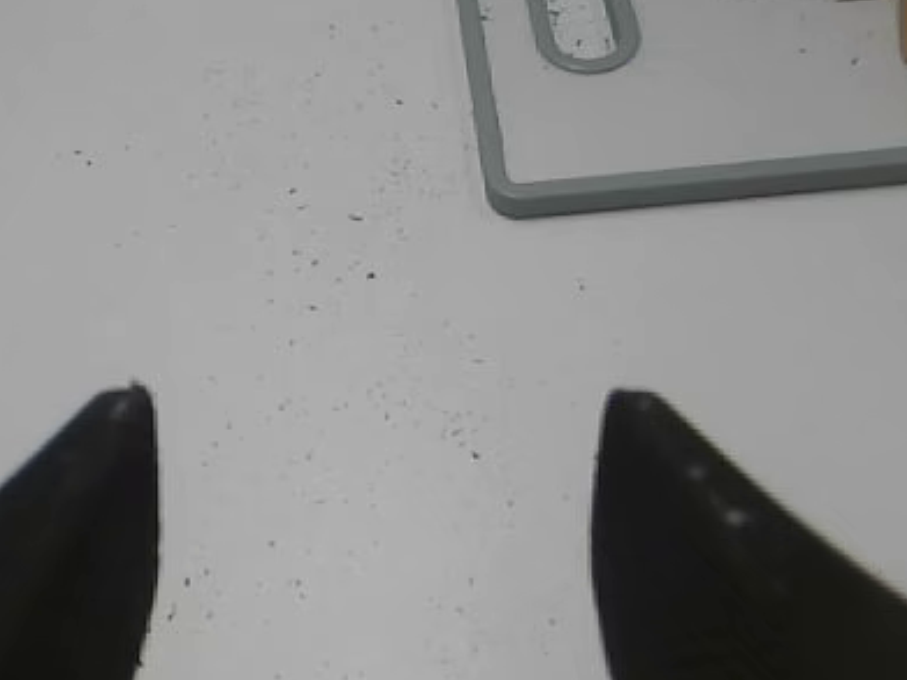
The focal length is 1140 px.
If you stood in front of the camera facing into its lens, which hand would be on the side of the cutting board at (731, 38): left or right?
left
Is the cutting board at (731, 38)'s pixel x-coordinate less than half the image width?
no
